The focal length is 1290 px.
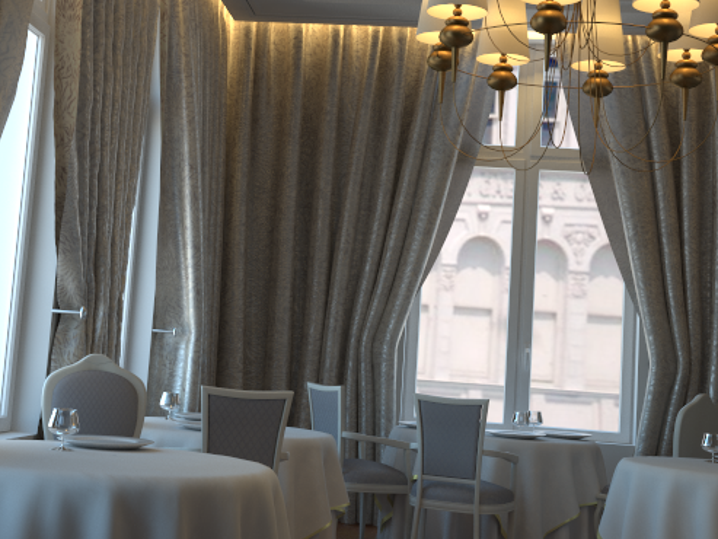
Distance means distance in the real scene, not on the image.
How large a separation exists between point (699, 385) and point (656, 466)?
10.4 feet

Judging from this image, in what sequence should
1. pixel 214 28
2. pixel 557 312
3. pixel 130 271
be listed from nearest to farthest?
pixel 130 271 → pixel 214 28 → pixel 557 312

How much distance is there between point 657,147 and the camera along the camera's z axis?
10.4 metres

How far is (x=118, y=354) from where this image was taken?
7.51 metres

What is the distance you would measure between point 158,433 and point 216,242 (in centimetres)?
343

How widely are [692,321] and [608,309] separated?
6963 millimetres

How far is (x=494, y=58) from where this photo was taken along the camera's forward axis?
250 inches

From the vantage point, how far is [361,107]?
10.7 m

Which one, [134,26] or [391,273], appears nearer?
[134,26]

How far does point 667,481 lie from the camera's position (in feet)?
23.4

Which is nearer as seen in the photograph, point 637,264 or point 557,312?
point 637,264

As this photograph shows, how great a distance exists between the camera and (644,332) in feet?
34.8

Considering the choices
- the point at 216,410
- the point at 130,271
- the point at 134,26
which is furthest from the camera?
the point at 130,271

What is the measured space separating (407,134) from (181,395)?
2.97m

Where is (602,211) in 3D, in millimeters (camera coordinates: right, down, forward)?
(1970, -474, 10605)

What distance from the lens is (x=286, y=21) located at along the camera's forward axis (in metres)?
10.7

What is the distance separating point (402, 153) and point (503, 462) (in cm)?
310

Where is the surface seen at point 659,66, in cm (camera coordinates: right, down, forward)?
(247, -168, 1070)

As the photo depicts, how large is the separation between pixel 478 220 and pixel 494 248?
426mm

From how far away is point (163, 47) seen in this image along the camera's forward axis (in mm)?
8972

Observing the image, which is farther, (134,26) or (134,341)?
(134,341)

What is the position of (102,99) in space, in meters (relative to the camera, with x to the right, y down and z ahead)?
(-1.45, -0.96, 7.20)

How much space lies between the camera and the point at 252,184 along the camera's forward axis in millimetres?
10908
